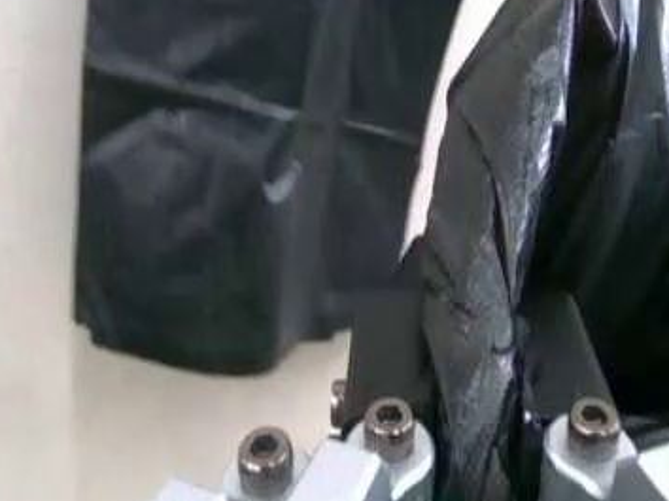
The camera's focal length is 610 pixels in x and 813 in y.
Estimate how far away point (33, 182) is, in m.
0.414
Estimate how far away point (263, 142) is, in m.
0.384
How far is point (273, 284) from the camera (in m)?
0.404
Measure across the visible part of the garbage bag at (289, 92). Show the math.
True span ≈ 26.0 cm
Edges: (86, 81), (429, 100)
Apparent span = √((429 − 86)² + (100 − 81)²) = 344 px
